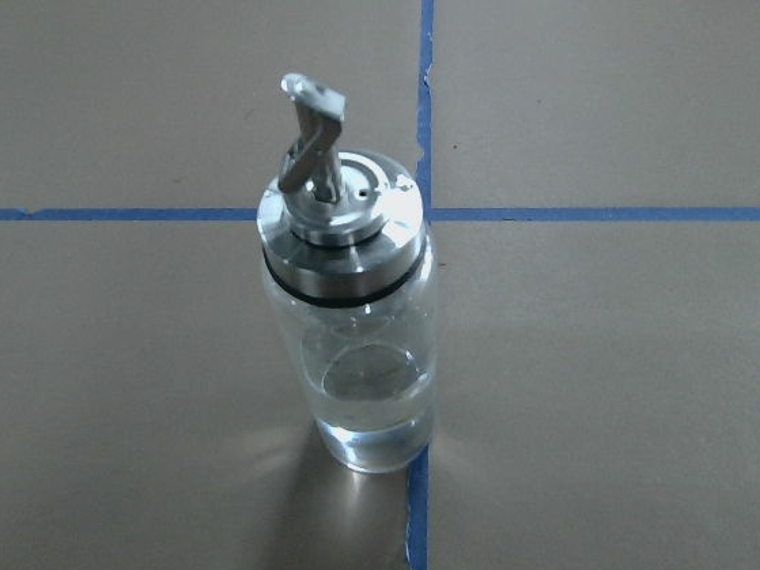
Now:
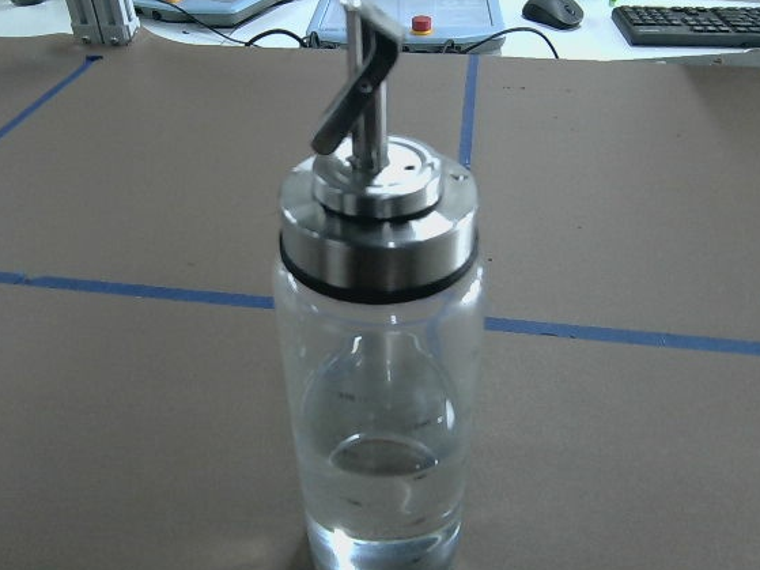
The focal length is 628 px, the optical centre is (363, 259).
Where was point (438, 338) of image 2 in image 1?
[398, 319]
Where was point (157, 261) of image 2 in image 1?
[145, 181]
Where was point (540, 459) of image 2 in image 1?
[500, 336]
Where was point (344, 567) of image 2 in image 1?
[347, 448]
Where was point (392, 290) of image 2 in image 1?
[362, 296]
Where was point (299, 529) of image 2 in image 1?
[310, 419]
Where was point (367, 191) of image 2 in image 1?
[330, 224]
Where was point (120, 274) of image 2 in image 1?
[113, 198]
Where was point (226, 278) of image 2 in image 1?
[212, 192]
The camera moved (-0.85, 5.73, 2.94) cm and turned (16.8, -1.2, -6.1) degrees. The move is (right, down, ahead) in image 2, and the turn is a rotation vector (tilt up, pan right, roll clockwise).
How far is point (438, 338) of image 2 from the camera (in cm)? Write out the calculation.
Same point in image 1: (398, 319)
Lens distortion: small
With the camera's turn undone = (398, 319) rotated by (-16.8, 1.2, 6.1) degrees = (397, 520)
Shift in y = 520 − 338 = 182 px
Pixels from centre = 520 − 259 = 261 px
Depth = (focal length × move down − pixels from centre × move ahead) / shift = (628 × 5.73 − 261 × 2.94) / 182 = (3598.44 − 767.34) / 182 = 2831.1 / 182 = 15.6 cm
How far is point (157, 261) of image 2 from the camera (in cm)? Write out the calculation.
Same point in image 1: (145, 181)
Lens distortion: small
With the camera's turn undone = (145, 181) rotated by (-16.8, 1.2, 6.1) degrees = (159, 344)
Shift in y = 344 − 261 = 83 px
Pixels from centre = 344 − 259 = 85 px
Depth = (focal length × move down − pixels from centre × move ahead) / shift = (628 × 5.73 − 85 × 2.94) / 83 = (3598.44 − 249.9) / 83 = 3348.54 / 83 = 40.3 cm
